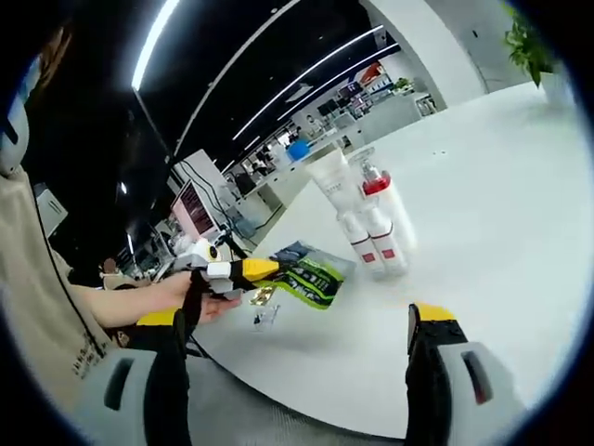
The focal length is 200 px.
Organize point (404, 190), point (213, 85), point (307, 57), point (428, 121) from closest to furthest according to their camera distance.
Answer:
1. point (404, 190)
2. point (428, 121)
3. point (213, 85)
4. point (307, 57)

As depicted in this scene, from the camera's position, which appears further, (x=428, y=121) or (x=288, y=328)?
(x=428, y=121)

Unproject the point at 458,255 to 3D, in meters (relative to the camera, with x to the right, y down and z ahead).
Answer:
(0.217, 0.044, 0.190)

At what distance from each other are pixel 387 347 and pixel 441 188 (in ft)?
1.059

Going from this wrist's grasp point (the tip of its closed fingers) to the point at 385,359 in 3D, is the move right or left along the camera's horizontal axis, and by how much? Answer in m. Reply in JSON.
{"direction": "right", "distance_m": 0.087}

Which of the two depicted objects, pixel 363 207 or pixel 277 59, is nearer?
pixel 363 207

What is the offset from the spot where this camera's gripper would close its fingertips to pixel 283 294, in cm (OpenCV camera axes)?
(-3.8, 9.6, 26.2)

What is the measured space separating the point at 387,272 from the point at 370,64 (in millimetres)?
5817

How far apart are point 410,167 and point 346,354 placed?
1.612 feet

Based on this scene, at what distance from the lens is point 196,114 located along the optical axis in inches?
113.43

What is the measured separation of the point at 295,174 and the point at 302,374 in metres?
2.798

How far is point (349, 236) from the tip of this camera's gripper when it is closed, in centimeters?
13.2

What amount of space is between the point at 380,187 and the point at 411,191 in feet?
0.731

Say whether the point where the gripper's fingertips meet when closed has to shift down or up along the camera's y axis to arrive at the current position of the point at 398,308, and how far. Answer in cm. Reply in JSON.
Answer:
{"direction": "down", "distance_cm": 5.3}

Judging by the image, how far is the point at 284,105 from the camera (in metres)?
4.785

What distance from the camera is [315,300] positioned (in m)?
0.215

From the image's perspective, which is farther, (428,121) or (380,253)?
(428,121)

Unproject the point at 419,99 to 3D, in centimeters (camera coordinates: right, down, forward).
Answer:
(157.6, -155.3, 174.6)

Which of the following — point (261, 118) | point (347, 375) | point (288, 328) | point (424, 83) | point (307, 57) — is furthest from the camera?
point (261, 118)

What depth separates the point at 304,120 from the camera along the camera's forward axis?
4879 mm

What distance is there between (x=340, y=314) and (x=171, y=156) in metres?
0.591

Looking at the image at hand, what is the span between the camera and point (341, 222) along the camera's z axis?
0.787 ft

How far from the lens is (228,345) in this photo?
1.113ft

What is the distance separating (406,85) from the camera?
3.336 metres

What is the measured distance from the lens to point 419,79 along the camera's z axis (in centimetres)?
230.9

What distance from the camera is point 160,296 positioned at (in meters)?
0.229

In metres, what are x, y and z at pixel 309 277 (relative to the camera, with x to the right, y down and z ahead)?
(0.017, 0.069, 0.237)
